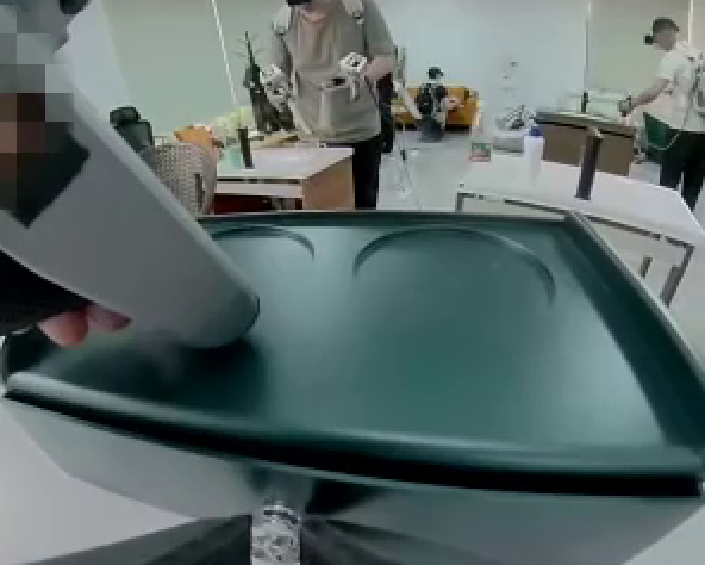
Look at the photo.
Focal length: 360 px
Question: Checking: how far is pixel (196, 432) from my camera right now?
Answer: 0.09 metres.

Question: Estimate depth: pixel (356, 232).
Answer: 0.18 metres.

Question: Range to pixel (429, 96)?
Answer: 5.37 metres.

